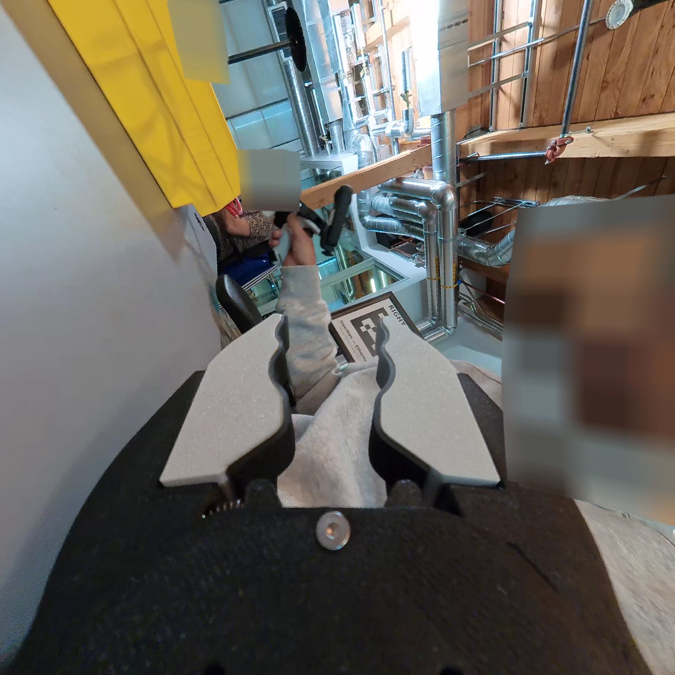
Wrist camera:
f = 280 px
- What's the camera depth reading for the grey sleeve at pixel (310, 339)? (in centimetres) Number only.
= 51.2
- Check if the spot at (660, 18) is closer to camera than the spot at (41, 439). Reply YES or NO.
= NO
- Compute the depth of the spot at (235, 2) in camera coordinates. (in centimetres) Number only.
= 495.8
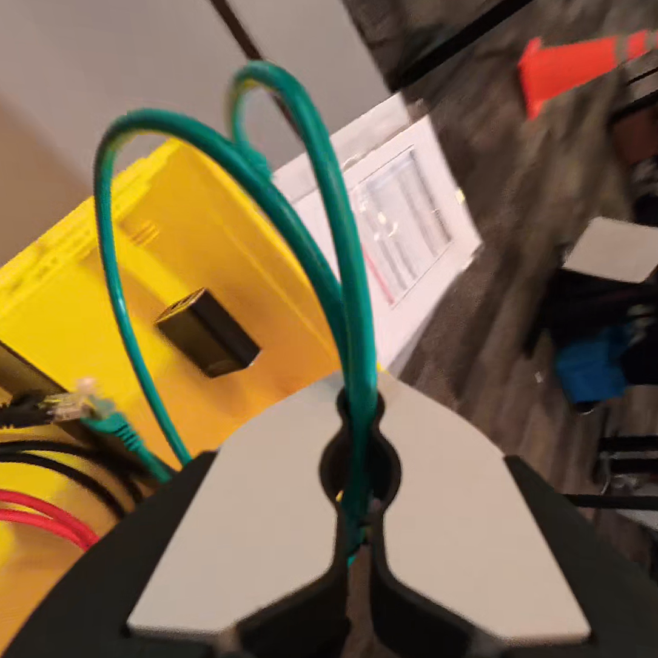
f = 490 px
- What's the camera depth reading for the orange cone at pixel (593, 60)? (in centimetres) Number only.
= 255.6
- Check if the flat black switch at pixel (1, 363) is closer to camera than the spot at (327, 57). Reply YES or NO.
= YES
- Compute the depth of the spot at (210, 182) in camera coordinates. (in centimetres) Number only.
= 30.4
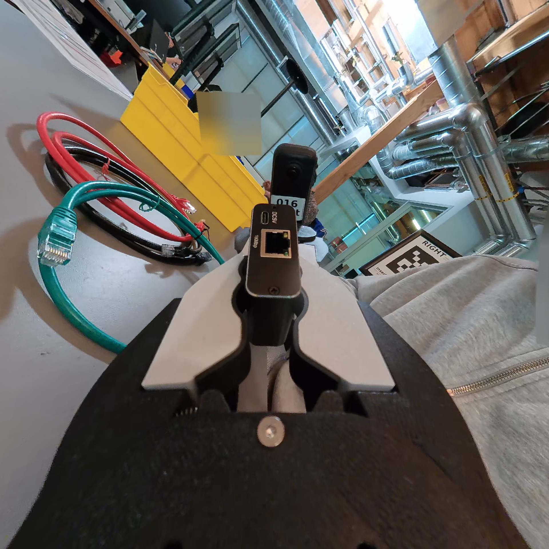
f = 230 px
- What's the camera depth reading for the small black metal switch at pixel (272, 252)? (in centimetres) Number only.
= 10.0
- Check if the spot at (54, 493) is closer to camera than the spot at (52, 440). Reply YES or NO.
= YES
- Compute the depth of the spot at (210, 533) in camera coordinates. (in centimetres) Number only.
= 3.8
